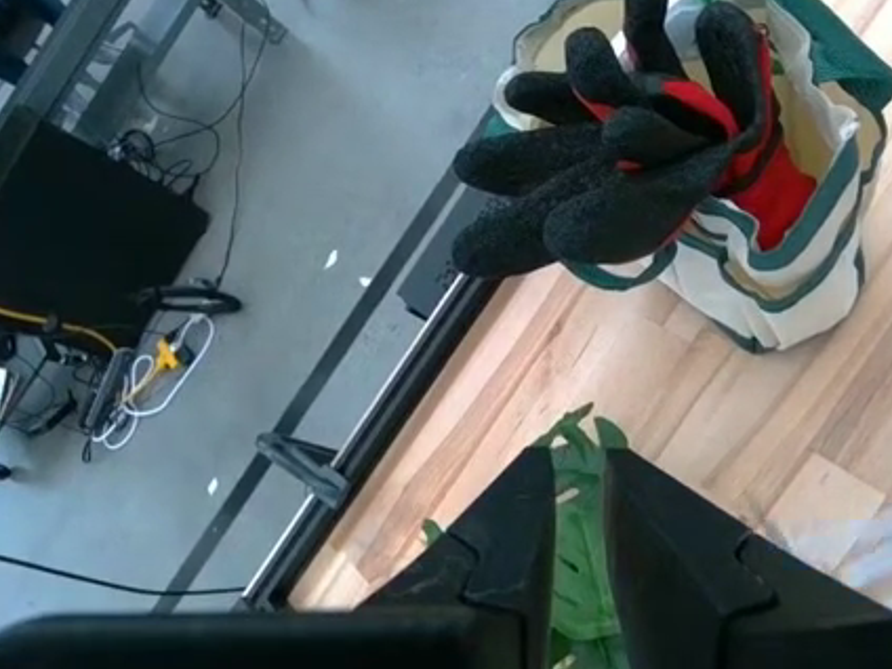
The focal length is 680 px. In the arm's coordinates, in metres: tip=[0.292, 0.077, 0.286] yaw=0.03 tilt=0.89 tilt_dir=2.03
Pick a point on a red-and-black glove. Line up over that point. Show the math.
Red-and-black glove: pixel (636, 110)
Spot straight below the gripper: (807, 622)
Error right in the picture ≈ -0.010 m
Error up in the picture ≈ 0.173 m
Picture right, in the arm's axes = (cos(yaw), sin(yaw)) = (cos(0.03), sin(0.03)) = (1.000, 0.030)
Picture up, in the arm's axes = (-sin(yaw), cos(yaw)) = (-0.030, 1.000)
Move = error right × picture right + error up × picture up = -0.010 × (1.000, 0.030) + 0.173 × (-0.030, 1.000) = (-0.015, 0.173) m
New position = tip + move = (0.292, 0.077) + (-0.015, 0.173) = (0.277, 0.250) m
Length of the move = √((-0.015)² + 0.173²) = 0.174 m
Lined up before the move (within 0.02 m)? 0.174 ≥ 0.02, so no
